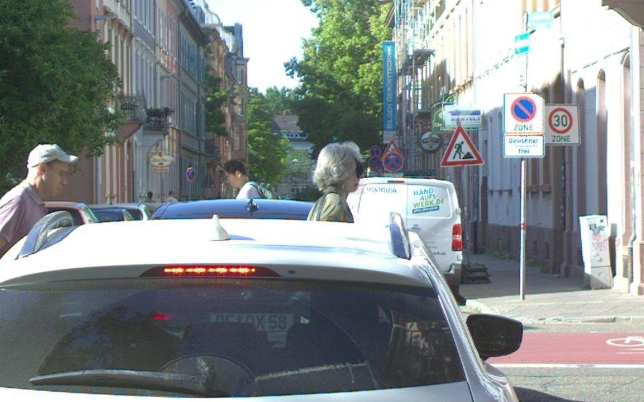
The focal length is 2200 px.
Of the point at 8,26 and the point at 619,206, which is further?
the point at 8,26

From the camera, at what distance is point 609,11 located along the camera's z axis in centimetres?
3694

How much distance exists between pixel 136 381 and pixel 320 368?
0.44 m

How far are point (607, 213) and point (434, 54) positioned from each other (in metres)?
36.6

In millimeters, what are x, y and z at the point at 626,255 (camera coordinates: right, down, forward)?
(4701, 832, 33822)

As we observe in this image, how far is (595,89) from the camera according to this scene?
128 ft

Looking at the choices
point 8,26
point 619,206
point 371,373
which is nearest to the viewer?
point 371,373

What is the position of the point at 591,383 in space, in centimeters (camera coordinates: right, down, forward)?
(212, 142, 1723)

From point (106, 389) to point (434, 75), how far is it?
68698 millimetres

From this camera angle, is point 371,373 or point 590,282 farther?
point 590,282

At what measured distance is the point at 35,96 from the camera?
4326 cm

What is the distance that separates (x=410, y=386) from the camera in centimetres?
522

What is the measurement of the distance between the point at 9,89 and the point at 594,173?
1186cm

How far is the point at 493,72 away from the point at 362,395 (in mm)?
57886

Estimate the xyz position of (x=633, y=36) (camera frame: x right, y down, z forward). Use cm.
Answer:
(469, -246, 3308)

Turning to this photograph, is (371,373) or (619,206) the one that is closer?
(371,373)

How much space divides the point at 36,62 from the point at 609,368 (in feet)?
88.0

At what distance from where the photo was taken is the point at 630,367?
18261 mm

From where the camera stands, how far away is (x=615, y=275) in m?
33.9

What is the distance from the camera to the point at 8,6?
1747 inches

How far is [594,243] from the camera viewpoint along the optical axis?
39.1 m

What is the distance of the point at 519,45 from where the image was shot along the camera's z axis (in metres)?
54.6

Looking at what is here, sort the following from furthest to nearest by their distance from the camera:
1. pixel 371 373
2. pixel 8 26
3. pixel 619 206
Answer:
pixel 8 26 → pixel 619 206 → pixel 371 373
